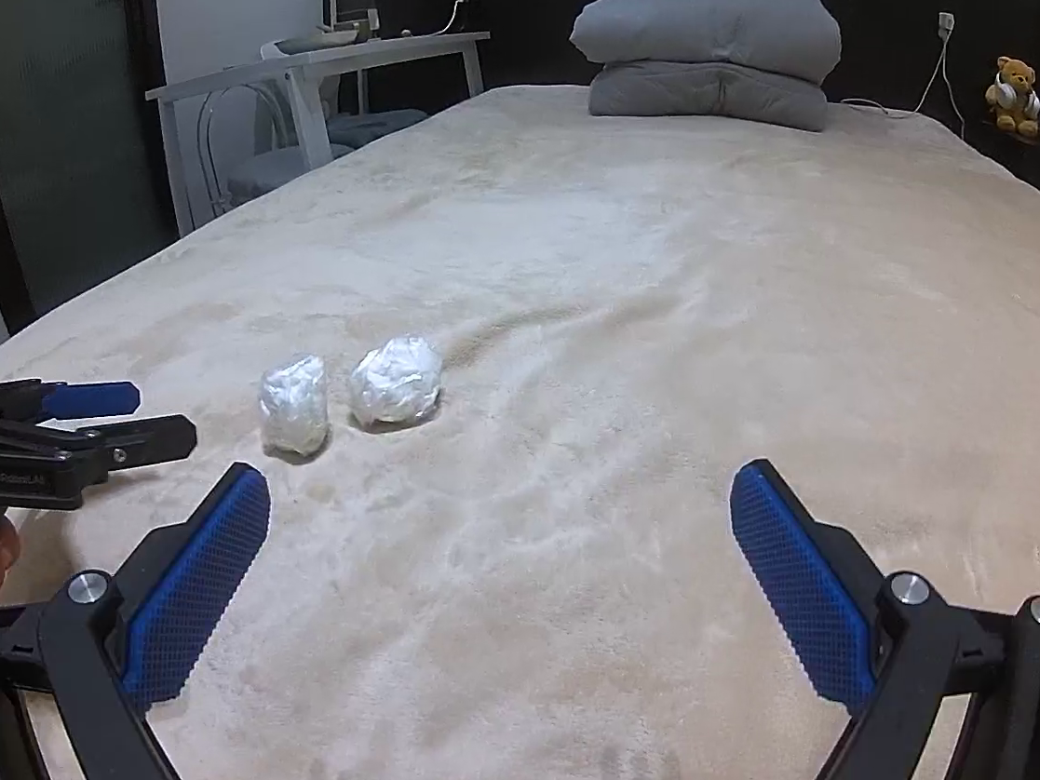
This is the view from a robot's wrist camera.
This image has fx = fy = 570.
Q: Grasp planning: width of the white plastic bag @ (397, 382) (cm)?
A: 5.7 centimeters.
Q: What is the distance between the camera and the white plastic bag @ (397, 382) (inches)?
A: 13.7 inches.
